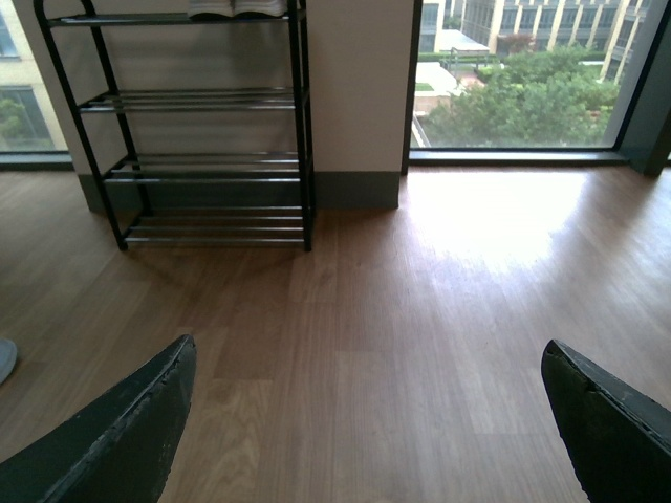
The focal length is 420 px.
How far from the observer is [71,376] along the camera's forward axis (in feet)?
2.413

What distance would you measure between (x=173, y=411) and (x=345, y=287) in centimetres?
86.1

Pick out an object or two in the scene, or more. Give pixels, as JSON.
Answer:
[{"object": "shoe rack", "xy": [199, 136]}]

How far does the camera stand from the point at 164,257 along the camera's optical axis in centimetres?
106.8

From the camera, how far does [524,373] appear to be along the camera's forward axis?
2.384 ft

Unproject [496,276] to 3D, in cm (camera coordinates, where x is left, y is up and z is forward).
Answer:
(-37.4, -4.6, 97.0)

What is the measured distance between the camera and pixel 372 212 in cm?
126.4

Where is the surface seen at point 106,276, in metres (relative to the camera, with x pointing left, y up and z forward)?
(0.552, -0.047, 0.999)

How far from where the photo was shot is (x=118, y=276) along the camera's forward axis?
3.276 ft

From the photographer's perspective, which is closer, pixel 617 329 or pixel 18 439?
pixel 18 439

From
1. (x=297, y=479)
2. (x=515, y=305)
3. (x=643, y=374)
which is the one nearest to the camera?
(x=297, y=479)

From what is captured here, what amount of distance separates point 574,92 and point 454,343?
1270 mm

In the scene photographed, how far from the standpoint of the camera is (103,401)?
7.3cm

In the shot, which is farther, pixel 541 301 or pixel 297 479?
pixel 541 301

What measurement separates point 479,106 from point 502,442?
1314 mm

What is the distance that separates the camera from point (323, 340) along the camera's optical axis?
805 mm

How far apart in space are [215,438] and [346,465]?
0.666 feet

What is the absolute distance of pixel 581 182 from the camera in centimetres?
144.1
